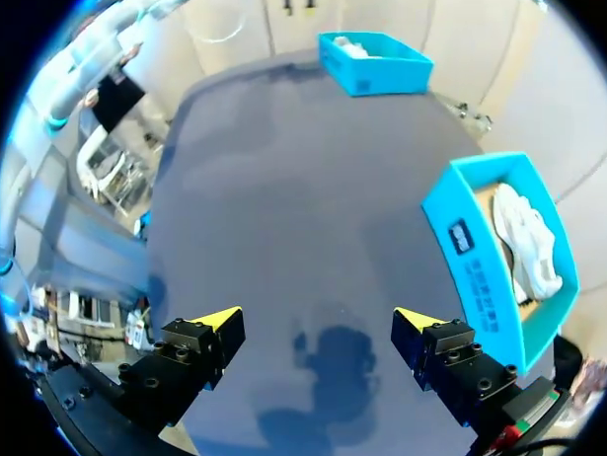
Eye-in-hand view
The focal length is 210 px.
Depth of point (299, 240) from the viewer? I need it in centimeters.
38.1

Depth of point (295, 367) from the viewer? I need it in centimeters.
29.4

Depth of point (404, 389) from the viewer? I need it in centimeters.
24.9

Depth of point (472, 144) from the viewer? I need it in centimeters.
43.2

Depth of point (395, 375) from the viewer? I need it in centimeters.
26.4

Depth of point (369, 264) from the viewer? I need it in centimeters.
34.9

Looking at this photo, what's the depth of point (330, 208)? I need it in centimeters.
39.9

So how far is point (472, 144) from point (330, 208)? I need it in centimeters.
50.0

